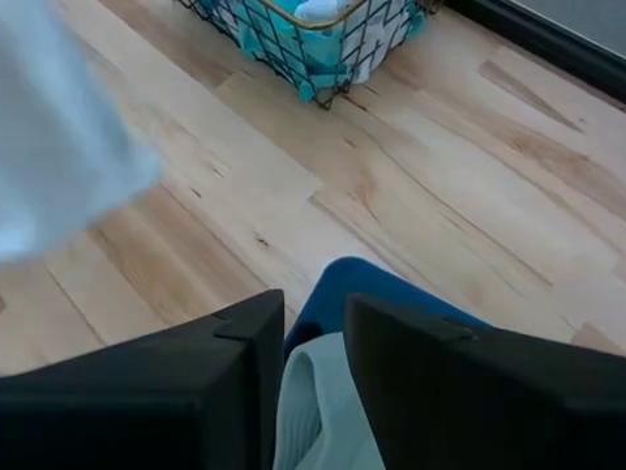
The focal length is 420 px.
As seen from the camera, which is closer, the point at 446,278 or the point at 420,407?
the point at 420,407

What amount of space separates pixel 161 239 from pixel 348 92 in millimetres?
219

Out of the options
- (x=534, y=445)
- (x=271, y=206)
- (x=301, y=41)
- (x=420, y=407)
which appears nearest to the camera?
(x=534, y=445)

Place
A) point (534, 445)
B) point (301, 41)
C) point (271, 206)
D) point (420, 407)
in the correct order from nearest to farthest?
point (534, 445) → point (420, 407) → point (301, 41) → point (271, 206)

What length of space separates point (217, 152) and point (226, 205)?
56 millimetres

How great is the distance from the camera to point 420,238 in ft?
1.14

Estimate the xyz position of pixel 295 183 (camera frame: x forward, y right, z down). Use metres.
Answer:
(0.368, -0.016, -0.045)

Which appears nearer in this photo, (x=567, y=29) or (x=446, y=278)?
(x=446, y=278)

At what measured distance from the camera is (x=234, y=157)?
37.9cm

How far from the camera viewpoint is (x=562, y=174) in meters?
0.36

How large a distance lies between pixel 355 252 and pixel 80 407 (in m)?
0.31

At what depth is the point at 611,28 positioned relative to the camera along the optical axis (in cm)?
40.8

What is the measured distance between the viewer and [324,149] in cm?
37.9

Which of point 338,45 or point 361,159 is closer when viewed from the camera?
point 338,45

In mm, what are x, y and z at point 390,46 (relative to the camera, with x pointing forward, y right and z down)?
(388, 69, -170)

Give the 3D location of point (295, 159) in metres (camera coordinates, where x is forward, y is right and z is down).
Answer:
(0.376, -0.017, -0.067)

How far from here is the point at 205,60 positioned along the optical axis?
0.42m

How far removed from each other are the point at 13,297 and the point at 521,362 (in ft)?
1.31

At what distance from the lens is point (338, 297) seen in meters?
0.33

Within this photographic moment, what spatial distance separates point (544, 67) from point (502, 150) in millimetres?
99

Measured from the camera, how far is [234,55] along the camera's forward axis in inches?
16.59

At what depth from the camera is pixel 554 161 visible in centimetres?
36.6

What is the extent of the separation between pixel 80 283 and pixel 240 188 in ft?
0.52
